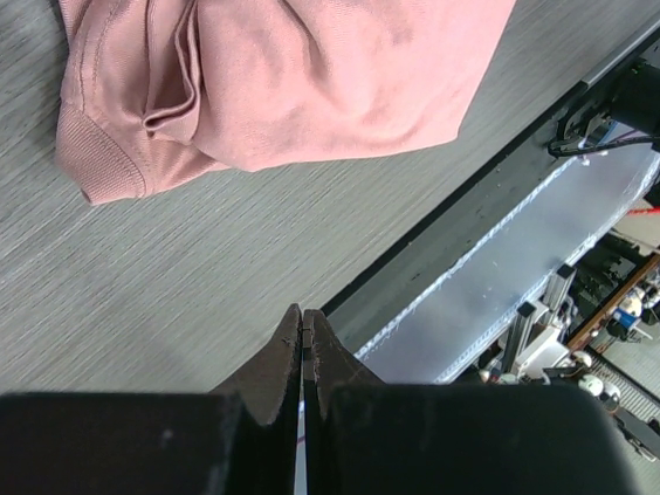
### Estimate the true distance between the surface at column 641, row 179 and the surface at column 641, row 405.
roughly 296.5 cm

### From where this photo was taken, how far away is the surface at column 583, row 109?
49.1 cm from the camera.

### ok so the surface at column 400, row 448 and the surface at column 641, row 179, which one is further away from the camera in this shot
The surface at column 641, row 179 is further away.

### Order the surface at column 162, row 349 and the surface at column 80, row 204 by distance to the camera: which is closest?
The surface at column 80, row 204 is closer to the camera.

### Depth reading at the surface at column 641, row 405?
Looks like 315.6 cm.

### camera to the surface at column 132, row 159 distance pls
About 18.0 cm.

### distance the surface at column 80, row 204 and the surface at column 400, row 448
Around 21.3 cm.

